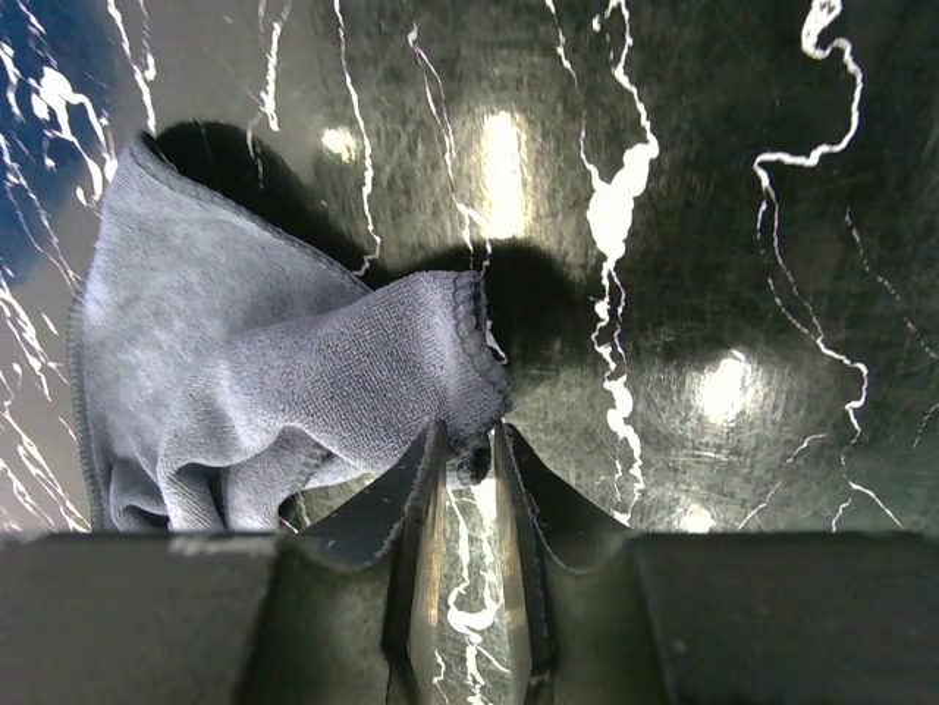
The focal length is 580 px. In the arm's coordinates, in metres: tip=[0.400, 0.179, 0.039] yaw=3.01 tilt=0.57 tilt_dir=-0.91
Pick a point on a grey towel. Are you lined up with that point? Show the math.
Grey towel: at (242, 373)
Spot straight below the gripper: (471, 429)
Gap right in the picture ≈ -0.078 m
Gap up in the picture ≈ 0.001 m
Picture right, in the arm's axes = (cos(yaw), sin(yaw)) = (cos(3.01), sin(3.01)) = (-0.991, 0.131)
Picture up, in the arm's axes = (-sin(yaw), cos(yaw)) = (-0.131, -0.991)
Move = gap right * picture right + gap up * picture up = -0.078 * (-0.991, 0.131) + 0.001 * (-0.131, -0.991) = (0.077, -0.011) m
Goal = tip + move = (0.400, 0.179) + (0.077, -0.011) = (0.477, 0.168) m
Distance to move = sqrt(0.077^2 + (-0.011)^2) = 0.078 m
Lined up (within 0.02 m)? 0.078 >= 0.02, so no
